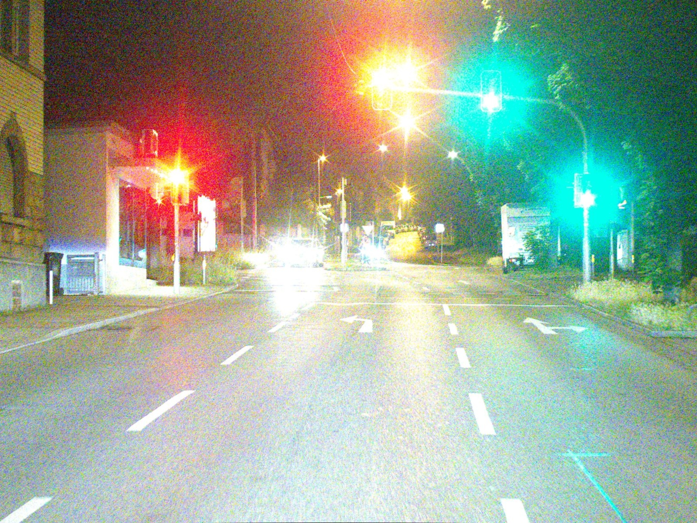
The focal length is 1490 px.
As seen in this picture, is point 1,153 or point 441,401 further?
point 1,153

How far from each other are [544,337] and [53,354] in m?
7.87

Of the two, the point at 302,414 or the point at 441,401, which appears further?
the point at 441,401

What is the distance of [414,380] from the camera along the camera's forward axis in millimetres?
16601

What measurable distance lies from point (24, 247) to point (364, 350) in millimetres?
9549

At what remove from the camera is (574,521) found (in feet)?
27.3

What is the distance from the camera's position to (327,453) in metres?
10.8

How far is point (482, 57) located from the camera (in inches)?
2897

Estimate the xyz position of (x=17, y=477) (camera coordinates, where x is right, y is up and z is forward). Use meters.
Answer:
(-2.16, -1.40, 9.71)

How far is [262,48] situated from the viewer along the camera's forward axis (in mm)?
45409

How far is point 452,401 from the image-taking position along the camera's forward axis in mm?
14285

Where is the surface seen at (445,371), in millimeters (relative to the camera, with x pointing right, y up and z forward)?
(1131, -1283, 17465)

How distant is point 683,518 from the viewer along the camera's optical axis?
329 inches

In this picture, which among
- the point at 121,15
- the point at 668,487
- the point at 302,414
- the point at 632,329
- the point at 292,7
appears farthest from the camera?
the point at 292,7

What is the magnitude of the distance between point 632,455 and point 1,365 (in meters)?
9.40

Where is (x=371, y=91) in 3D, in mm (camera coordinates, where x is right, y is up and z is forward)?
(616, 4466, 39519)

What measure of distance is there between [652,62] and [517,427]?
600 inches

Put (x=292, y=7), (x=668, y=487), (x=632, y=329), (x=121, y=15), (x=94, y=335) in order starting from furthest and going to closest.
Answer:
(x=292, y=7)
(x=121, y=15)
(x=632, y=329)
(x=94, y=335)
(x=668, y=487)

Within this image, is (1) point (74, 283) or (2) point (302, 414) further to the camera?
(1) point (74, 283)

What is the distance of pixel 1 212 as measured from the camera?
26.3 meters

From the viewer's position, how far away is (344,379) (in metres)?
16.5

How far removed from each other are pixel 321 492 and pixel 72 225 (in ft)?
95.0

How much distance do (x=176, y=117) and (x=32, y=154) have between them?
60.5 feet
